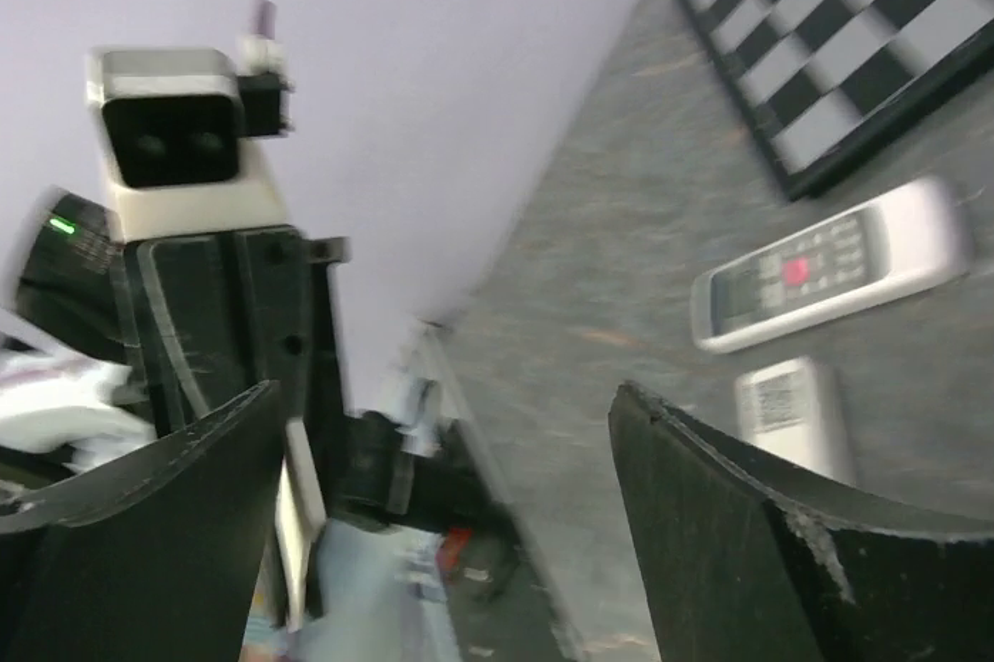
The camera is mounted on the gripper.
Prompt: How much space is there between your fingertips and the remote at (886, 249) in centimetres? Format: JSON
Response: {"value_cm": 25.5}

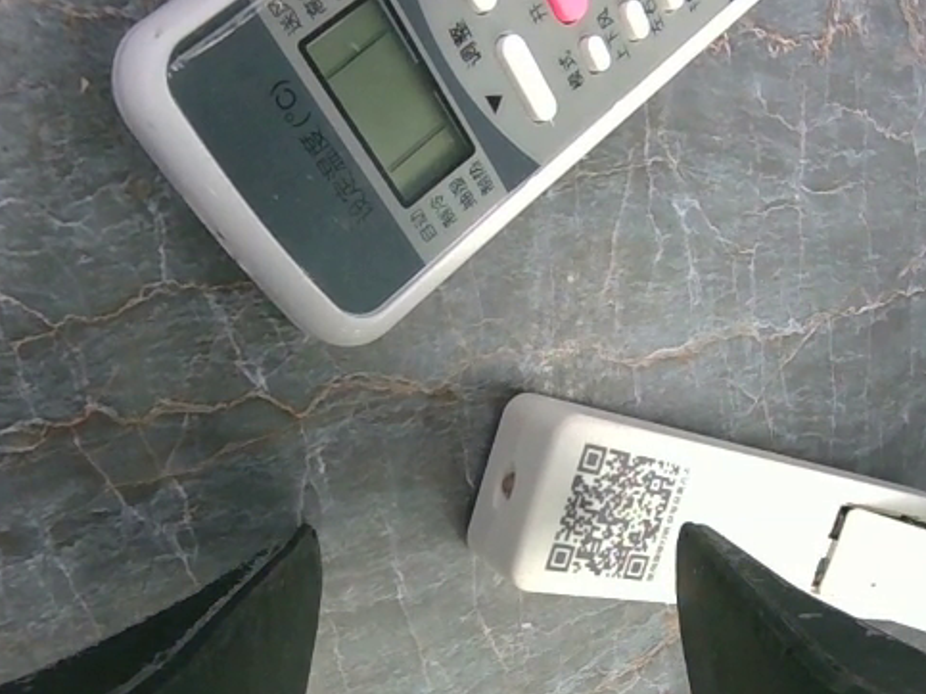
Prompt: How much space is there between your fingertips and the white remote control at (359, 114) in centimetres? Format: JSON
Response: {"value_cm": 7.5}

